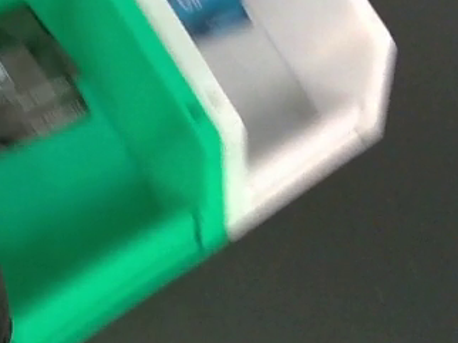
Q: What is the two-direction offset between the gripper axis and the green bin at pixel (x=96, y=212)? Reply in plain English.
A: The gripper should go 2.9 inches left and 3.9 inches down.
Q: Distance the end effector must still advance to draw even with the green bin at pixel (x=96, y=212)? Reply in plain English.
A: The green bin at pixel (x=96, y=212): 6.2 inches.
